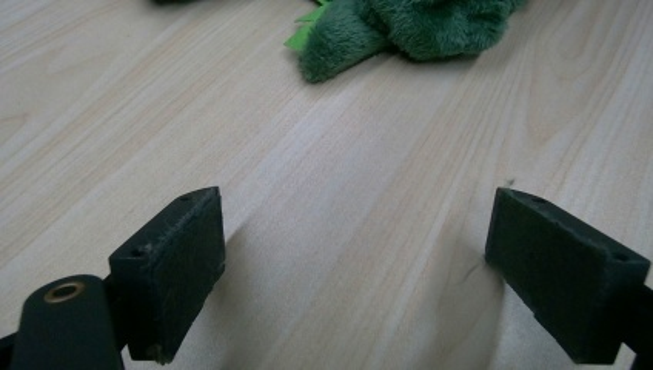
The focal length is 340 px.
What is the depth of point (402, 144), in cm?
12.2
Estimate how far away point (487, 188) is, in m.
0.113
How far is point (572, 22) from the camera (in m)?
0.155
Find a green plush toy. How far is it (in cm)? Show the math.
Pixel: (436, 28)
Edge pixels: (288, 40), (498, 40)
Size in the image = 498 - 288 = 210 px
True size ≈ 8.6 cm
Depth = focal length × true size / size in the image = 340 × 8.6 / 210 = 13.9 cm
